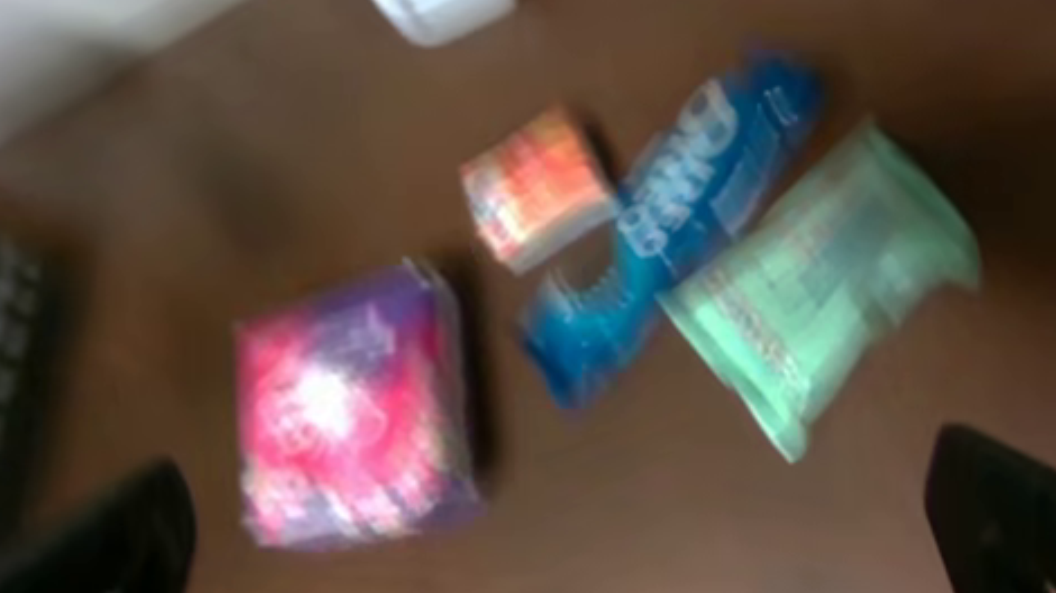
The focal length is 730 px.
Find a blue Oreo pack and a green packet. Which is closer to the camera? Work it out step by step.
Blue Oreo pack: at (708, 169), depth ≈ 34.5 cm
Green packet: at (863, 239), depth ≈ 29.7 cm
Compare the depths: 29.7 < 34.5
Closer: green packet
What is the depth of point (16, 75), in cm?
77.9
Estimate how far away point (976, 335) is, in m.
0.29
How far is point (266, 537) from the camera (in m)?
0.38
